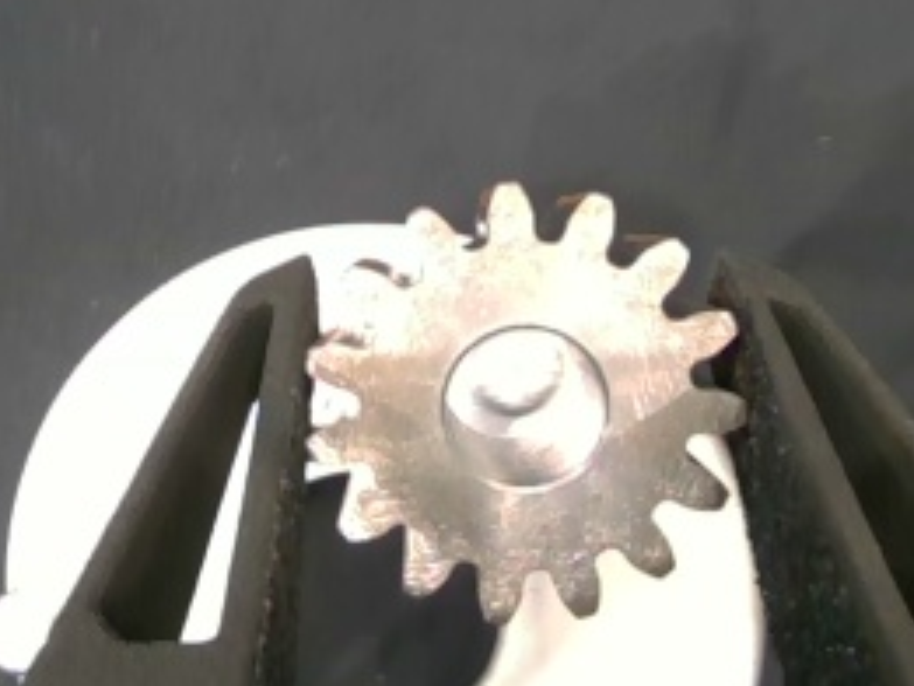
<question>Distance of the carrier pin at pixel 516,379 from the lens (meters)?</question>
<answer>0.109 meters from the camera.</answer>
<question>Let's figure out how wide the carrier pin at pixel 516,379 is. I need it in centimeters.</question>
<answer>About 1.5 centimeters across.</answer>
